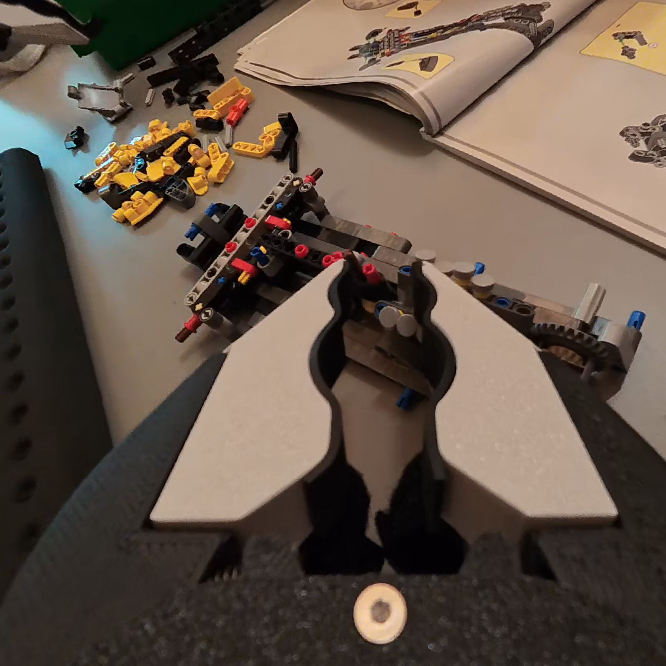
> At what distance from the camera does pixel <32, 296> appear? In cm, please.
Depth: 27.7 cm.
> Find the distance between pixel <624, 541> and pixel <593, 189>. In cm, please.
My estimate is 18.2 cm.
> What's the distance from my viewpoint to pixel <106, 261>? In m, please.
Estimated at 0.307 m.
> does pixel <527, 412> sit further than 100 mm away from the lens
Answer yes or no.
No.
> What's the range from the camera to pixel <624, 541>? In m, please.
I'd say 0.057 m.
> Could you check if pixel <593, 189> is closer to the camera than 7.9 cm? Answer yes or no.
No.
